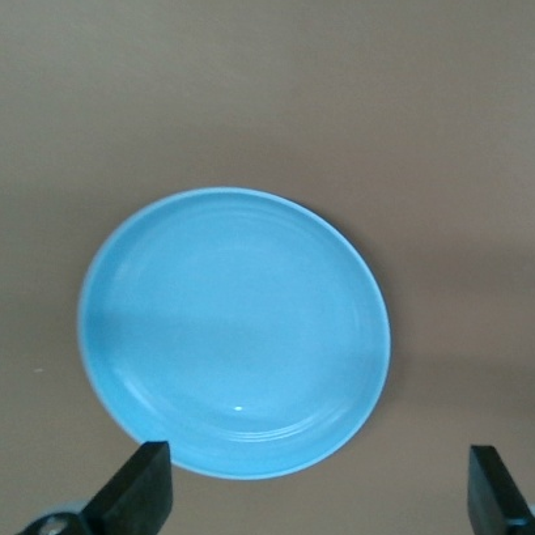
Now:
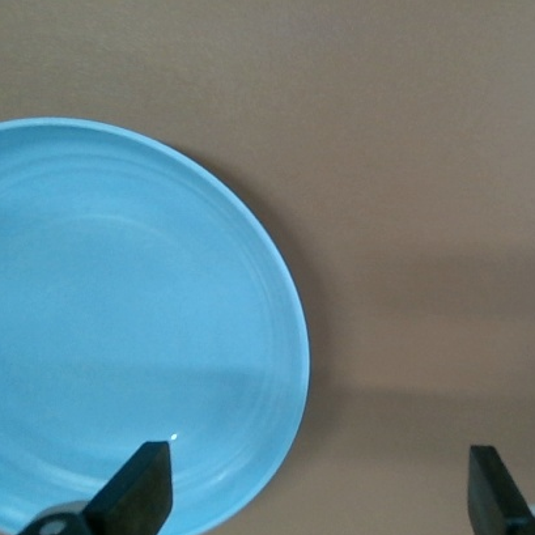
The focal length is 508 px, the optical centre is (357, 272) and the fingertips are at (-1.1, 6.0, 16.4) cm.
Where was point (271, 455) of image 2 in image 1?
[367, 404]
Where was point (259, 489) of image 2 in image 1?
[357, 430]
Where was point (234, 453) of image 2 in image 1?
[340, 404]
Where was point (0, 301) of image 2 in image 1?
[168, 304]
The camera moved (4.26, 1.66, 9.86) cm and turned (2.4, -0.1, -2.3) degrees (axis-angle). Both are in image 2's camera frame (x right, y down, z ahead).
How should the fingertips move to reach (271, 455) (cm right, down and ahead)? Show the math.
Match in image 1: (367, 404)
Lens distortion: small
Without the rotation = (367, 404) rotated by (-2.4, 0.1, 2.3) degrees = (362, 427)
Parallax in x = 362 − 271 = 91 px
Pixels from centre = 362 − 357 = 5 px
Depth = (focal length × move right − pixels from centre × move ahead) / parallax = (508 × 4.26 − 5 × 9.86) / 91 = (2164.08 − 49.3) / 91 = 2114.78 / 91 = 23.2 cm
Right of the camera = (x − centre x) × depth / focal length = (271 − 357) × 23.2 / 508 = -3.9 cm
Down from the camera = (y − centre y) × depth / focal length = (455 − 272) × 23.2 / 508 = 8.4 cm
From the fingertips = (right, down, depth) − fingertips = (-3.9, 8.4, 23.2) − (-1.1, 6.0, 16.4) = (-2.8, 2.4, 6.8) cm
Between the fingers? no
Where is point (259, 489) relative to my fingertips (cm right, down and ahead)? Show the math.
Match in image 1: (357, 430)
Lens distortion: small
Without the rotation = (357, 430) rotated by (-2.4, 0.1, 2.3) degrees = (351, 454)
Parallax in x = 351 − 259 = 92 px
Pixels from centre = 351 − 357 = -6 px
Depth = (focal length × move right − pixels from centre × move ahead) / parallax = (508 × 4.26 − (-6) × 9.86) / 92 = (2164.08 − (-59.16)) / 92 = 2223.24 / 92 = 24.2 cm
Right of the camera = (x − centre x) × depth / focal length = (259 − 357) × 24.2 / 508 = -4.7 cm
Down from the camera = (y − centre y) × depth / focal length = (489 − 272) × 24.2 / 508 = 10.3 cm
From the fingertips = (right, down, depth) − fingertips = (-4.7, 10.3, 24.2) − (-1.1, 6.0, 16.4) = (-3.6, 4.3, 7.8) cm
Between the fingers? no
